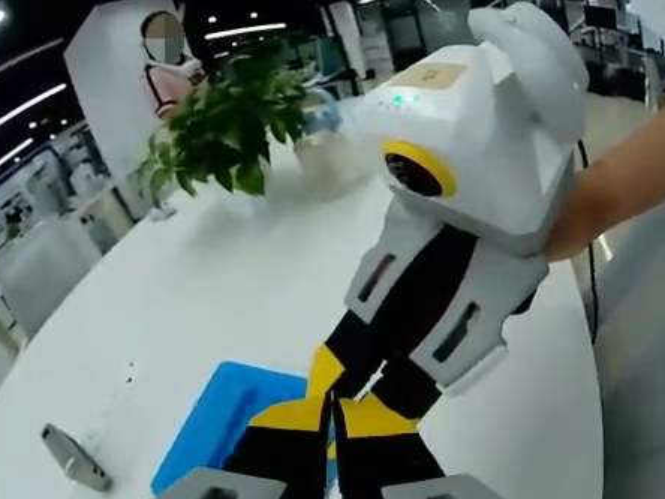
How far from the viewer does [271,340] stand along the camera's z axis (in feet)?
1.282

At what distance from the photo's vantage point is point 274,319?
1.378 feet

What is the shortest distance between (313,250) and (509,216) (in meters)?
0.445

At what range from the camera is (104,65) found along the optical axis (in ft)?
6.763

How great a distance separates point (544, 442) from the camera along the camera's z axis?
0.190 m

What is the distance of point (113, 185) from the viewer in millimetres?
2582

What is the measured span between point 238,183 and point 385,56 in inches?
216.12

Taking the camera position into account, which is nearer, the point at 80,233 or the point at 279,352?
the point at 279,352

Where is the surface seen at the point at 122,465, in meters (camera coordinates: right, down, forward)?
(-0.270, 0.279, 0.266)

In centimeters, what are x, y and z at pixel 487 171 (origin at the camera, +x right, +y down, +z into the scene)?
(4.3, -2.2, 7.9)

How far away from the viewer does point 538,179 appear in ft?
0.267

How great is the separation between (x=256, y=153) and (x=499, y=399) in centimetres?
55.7

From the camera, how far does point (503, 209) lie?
0.085m

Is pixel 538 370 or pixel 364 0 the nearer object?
pixel 538 370

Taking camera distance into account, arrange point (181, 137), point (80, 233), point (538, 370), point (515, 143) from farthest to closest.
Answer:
point (80, 233) → point (181, 137) → point (538, 370) → point (515, 143)

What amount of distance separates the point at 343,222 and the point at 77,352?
2.056ft

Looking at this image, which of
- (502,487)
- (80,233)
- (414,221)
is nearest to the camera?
(414,221)

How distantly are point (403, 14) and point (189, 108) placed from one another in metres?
5.537

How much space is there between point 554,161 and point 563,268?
1.106 ft

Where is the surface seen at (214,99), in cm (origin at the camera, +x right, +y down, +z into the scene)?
(-23.4, -29.6, 54.5)

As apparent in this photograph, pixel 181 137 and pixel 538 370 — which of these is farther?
pixel 181 137

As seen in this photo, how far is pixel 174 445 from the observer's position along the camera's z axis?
9.07 inches

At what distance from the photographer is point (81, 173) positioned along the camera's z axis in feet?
7.778
